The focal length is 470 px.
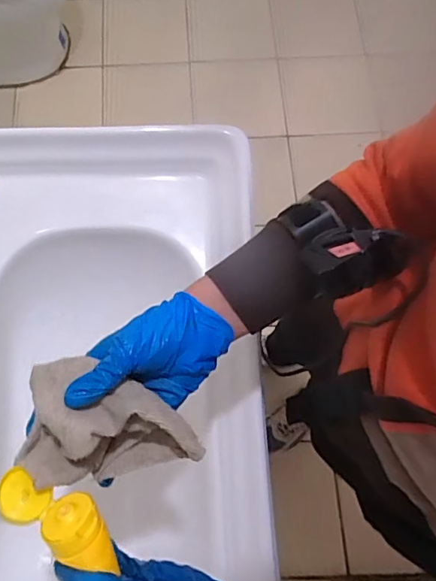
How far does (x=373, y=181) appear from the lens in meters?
0.410

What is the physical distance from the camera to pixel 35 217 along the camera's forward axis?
0.663 m

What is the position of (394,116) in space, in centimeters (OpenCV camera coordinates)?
(72.6, -74.7, 202.6)

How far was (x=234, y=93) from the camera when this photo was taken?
6.134ft

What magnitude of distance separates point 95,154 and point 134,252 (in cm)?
15.5

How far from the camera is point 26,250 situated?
2.099 ft

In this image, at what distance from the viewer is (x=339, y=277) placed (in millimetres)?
365

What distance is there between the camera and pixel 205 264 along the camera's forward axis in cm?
69.6

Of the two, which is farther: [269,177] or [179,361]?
[269,177]

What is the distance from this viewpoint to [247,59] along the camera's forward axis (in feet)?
5.827

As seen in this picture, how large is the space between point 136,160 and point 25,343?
310 mm

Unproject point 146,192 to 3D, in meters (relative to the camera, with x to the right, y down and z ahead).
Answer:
(-0.107, -0.149, 0.675)

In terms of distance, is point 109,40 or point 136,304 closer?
point 136,304

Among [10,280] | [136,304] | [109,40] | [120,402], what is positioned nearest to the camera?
[120,402]

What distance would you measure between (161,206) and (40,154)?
0.192 meters

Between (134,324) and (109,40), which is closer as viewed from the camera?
(134,324)

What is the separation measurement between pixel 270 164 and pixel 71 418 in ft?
4.931

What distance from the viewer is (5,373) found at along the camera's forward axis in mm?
645

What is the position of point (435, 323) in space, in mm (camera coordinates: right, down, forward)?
(137, 17, 334)

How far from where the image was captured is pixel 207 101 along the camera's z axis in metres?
1.870

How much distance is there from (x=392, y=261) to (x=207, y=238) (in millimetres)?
346

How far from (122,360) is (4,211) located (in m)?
0.421

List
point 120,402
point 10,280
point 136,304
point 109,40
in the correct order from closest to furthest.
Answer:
point 120,402, point 10,280, point 136,304, point 109,40
